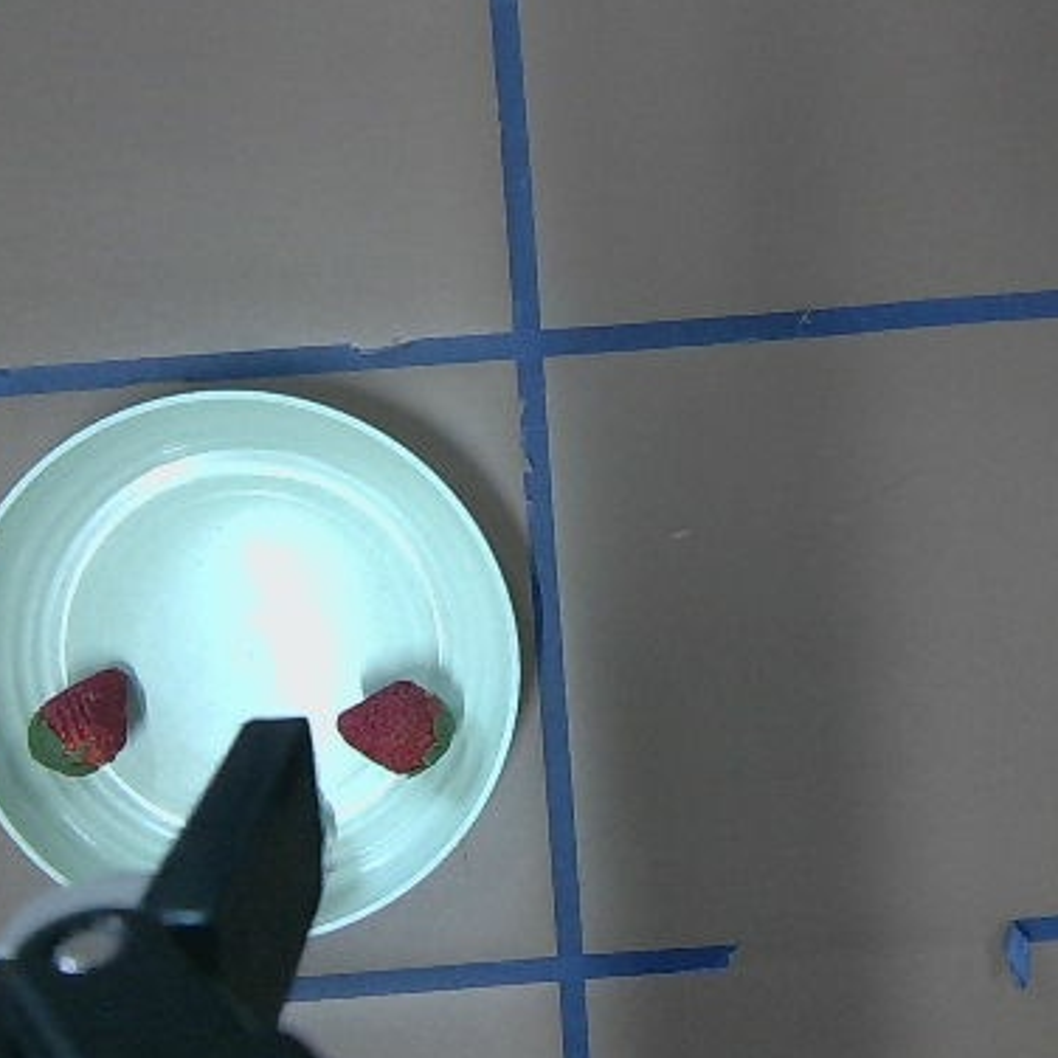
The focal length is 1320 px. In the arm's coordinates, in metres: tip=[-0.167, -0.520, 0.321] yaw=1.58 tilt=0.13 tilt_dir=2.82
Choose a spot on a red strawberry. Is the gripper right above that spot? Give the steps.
Red strawberry: at (400, 724)
Going straight down, the gripper lands at: (630, 465)
Offset right in the image ≈ -0.081 m
Offset up in the image ≈ -0.086 m
Image right, in the arm's axes = (cos(yaw), sin(yaw)) = (cos(1.58), sin(1.58)) = (-0.009, 1.000)
Image up, in the arm's axes = (-sin(yaw), cos(yaw)) = (-1.000, -0.009)
Move = offset right × image right + offset up × image up = -0.081 × (-0.009, 1.000) + (-0.086) × (-1.000, -0.009) = (0.087, -0.080) m
Goal = tip + move = (-0.167, -0.520) + (0.087, -0.080) = (-0.080, -0.600) m
Length of the move = √(0.087² + (-0.080)²) = 0.118 m
Lined up (within 0.02 m)? 0.118 ≥ 0.02, so no
